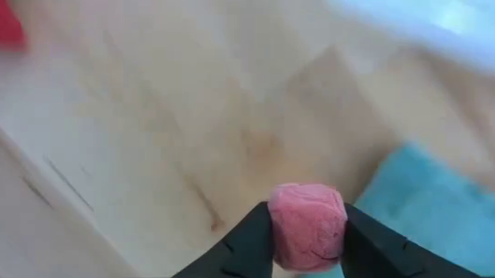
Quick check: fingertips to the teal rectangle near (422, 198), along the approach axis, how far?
25 millimeters.
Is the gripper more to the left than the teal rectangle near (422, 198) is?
Yes.
